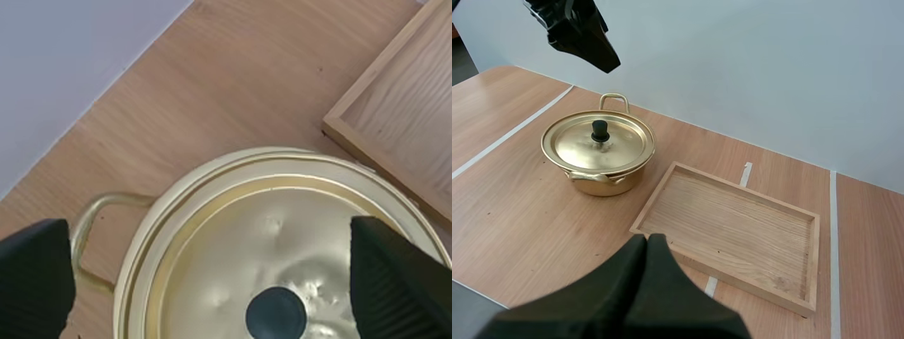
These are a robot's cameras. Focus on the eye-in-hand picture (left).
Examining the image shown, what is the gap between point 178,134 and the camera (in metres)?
0.36

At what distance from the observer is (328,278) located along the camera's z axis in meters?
0.25

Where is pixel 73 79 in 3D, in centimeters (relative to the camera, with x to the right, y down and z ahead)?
(-10.5, -6.3, 34.4)

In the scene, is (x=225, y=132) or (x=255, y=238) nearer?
(x=255, y=238)

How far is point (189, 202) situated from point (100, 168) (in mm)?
118

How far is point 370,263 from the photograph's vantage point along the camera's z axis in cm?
10.1

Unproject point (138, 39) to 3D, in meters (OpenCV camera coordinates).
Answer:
(-0.066, -0.098, 0.368)

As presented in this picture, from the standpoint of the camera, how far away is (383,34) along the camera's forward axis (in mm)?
348

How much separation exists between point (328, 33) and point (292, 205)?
156 mm

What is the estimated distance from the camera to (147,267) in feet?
0.90

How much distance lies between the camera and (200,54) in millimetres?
374

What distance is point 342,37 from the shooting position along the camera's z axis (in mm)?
354

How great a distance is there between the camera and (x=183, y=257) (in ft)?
0.90

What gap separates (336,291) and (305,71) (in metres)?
0.17

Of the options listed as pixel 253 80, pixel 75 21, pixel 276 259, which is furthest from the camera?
pixel 253 80

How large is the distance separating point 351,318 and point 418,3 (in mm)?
236

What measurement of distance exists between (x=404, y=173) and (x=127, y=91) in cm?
21.1

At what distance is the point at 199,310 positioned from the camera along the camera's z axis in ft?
0.86

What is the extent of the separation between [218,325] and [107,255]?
127 millimetres

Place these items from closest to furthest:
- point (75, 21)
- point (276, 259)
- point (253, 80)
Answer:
point (276, 259), point (75, 21), point (253, 80)

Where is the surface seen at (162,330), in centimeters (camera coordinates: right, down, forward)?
(-3.3, 8.3, 26.8)

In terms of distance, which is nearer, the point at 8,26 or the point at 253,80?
the point at 8,26
